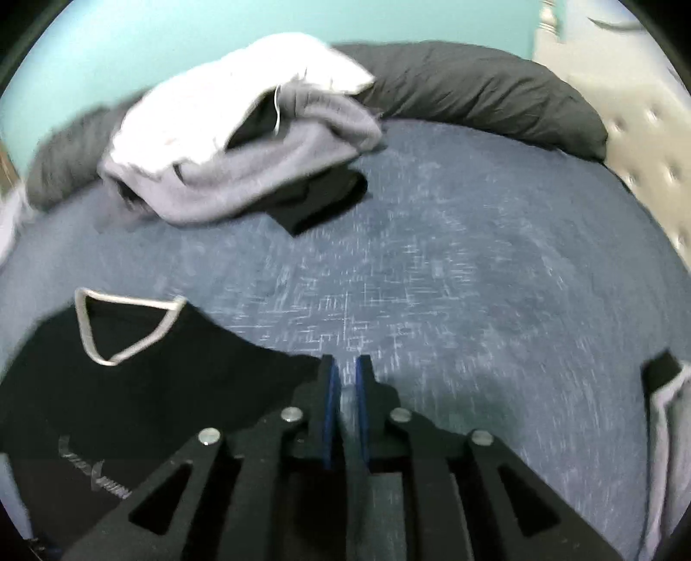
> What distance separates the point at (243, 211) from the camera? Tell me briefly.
291 millimetres.
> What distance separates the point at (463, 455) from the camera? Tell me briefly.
64 millimetres.
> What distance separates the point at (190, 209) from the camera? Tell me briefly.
287 millimetres.
